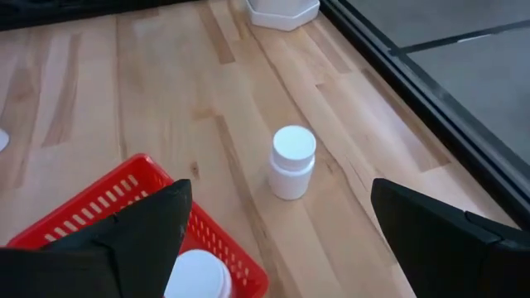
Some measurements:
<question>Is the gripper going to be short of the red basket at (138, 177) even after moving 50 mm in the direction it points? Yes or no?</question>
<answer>Yes.</answer>
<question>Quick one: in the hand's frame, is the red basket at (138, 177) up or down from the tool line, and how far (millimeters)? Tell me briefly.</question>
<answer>Go 52 mm down.</answer>
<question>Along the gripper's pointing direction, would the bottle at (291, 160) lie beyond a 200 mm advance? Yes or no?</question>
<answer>No.</answer>
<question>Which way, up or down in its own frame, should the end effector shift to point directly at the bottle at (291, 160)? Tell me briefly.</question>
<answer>It's down.</answer>
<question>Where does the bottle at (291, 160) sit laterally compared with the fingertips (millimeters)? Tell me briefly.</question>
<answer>It's 12 mm to the right.</answer>
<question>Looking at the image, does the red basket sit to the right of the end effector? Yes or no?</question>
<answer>No.</answer>
